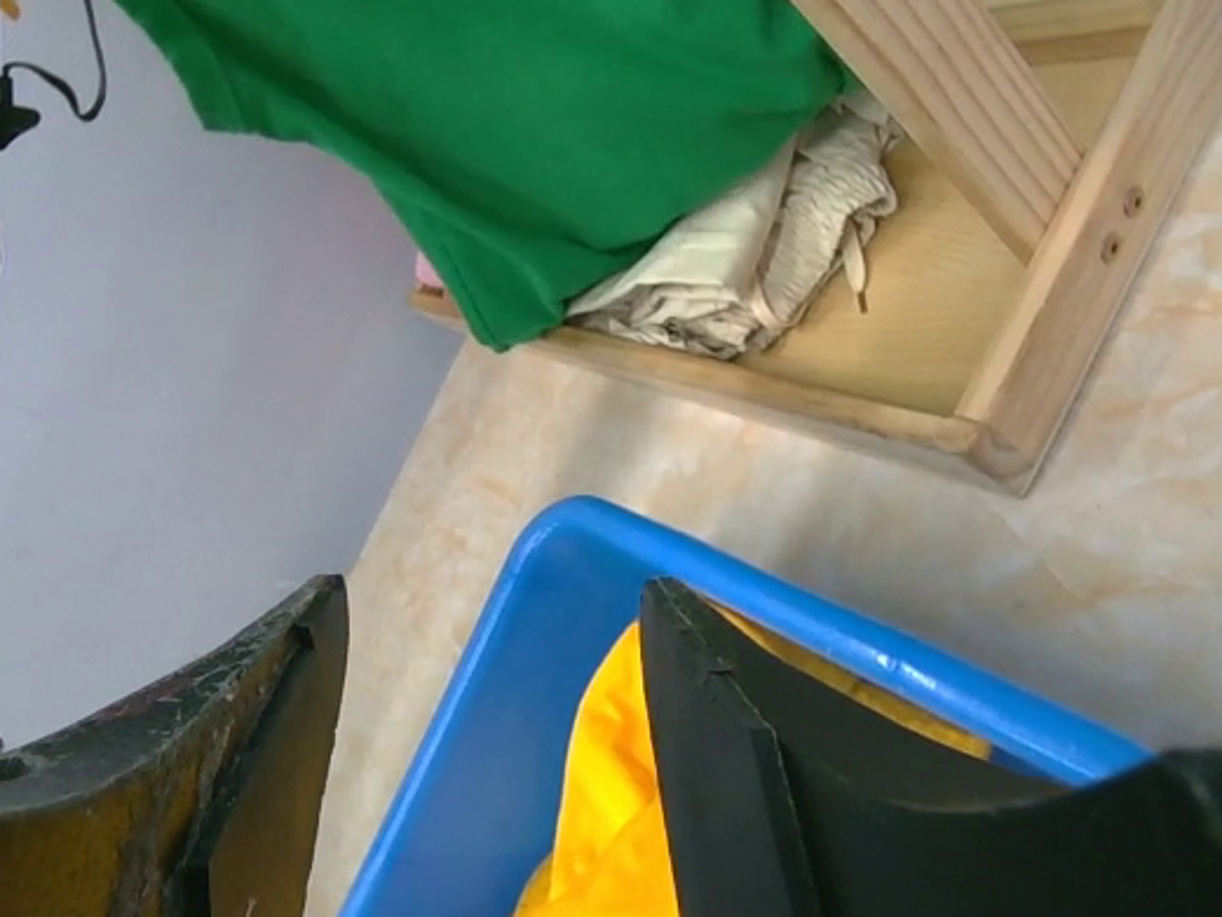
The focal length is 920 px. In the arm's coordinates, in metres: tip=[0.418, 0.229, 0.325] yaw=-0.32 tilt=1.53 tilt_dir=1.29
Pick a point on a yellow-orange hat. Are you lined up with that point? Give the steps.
Yellow-orange hat: at (589, 904)
Going straight down, the gripper lands at: (1138, 883)
Offset right in the picture: about -0.146 m
Offset up in the picture: about -0.002 m
Picture right, in the arm's axes = (cos(yaw), sin(yaw)) = (cos(-0.32), sin(-0.32)) = (0.949, -0.315)
Picture up, in the arm's axes = (-sin(yaw), cos(yaw)) = (0.315, 0.949)
Move = offset right * picture right + offset up * picture up = -0.146 * (0.949, -0.315) + (-0.002) * (0.315, 0.949) = (-0.139, 0.044) m
Target = tip + move = (0.418, 0.229) + (-0.139, 0.044) = (0.279, 0.273) m
Distance to move = sqrt((-0.139)^2 + 0.044^2) = 0.146 m
Lined up (within 0.02 m)? 0.146 >= 0.02, so no
